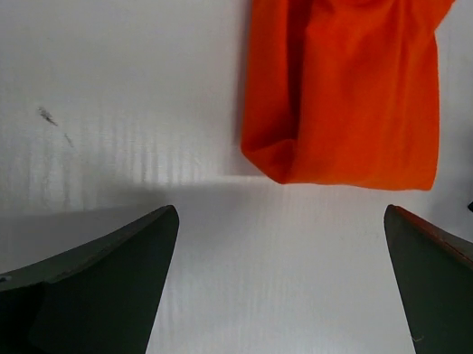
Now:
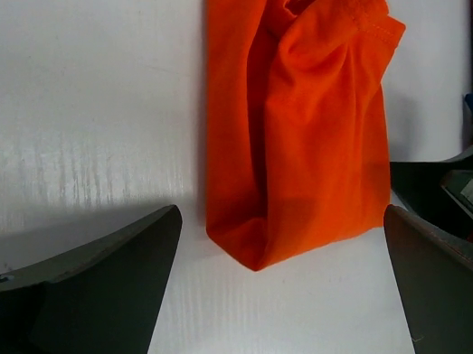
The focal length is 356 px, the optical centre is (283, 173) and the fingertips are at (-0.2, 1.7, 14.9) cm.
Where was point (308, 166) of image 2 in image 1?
[344, 97]
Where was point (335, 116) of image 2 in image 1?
[378, 55]
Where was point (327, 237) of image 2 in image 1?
[360, 174]
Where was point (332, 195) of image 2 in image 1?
[367, 130]
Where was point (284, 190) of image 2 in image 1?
[316, 113]
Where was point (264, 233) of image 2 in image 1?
[293, 152]
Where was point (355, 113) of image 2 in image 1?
[400, 56]
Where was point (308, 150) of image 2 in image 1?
[346, 82]
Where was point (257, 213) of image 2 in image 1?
[289, 135]
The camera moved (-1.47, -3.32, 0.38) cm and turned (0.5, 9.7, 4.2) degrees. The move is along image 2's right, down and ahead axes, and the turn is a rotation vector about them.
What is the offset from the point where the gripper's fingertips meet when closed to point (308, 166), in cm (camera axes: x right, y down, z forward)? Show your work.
Same point in image 1: (344, 97)
Lens distortion: small
Corrected for the turn = (344, 97) rotated by (-0.5, -9.7, -4.2) degrees = (278, 99)
Parallax in y = 99 - 166 = -67 px
Pixels from centre = 99 - 173 = -74 px
Depth = (focal length · move down - pixels from centre · move ahead) / parallax = (356 · (-3.32) - (-74) · 0.38) / (-67) = (-1181.92 - (-28.12)) / (-67) = -1153.8 / (-67) = 17.2 cm
Right of the camera = (x - centre x) · depth / focal length = (308 - 283) · 17.2 / 356 = 1.2 cm
Down from the camera = (y - centre y) · depth / focal length = (166 - 173) · 17.2 / 356 = -0.3 cm
From the fingertips = (right, down, depth) - fingertips = (1.2, -0.3, 17.2) - (-0.2, 1.7, 14.9) = (1.4, -2.0, 2.3) cm
Would the fingertips close on that exact spot? no
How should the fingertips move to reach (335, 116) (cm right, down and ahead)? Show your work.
Same point in image 1: (378, 55)
Lens distortion: small
Corrected for the turn = (378, 55) rotated by (-0.5, -9.7, -4.2) degrees = (307, 57)
Parallax in y = 57 - 116 = -59 px
Pixels from centre = 57 - 173 = -116 px
Depth = (focal length · move down - pixels from centre · move ahead) / parallax = (356 · (-3.32) - (-116) · 0.38) / (-59) = (-1181.92 - (-44.08)) / (-59) = -1137.84 / (-59) = 19.3 cm
Right of the camera = (x - centre x) · depth / focal length = (335 - 283) · 19.3 / 356 = 2.8 cm
Down from the camera = (y - centre y) · depth / focal length = (116 - 173) · 19.3 / 356 = -3.1 cm
From the fingertips = (right, down, depth) - fingertips = (2.8, -3.1, 19.3) - (-0.2, 1.7, 14.9) = (3.0, -4.8, 4.4) cm
Would the fingertips close on that exact spot? no
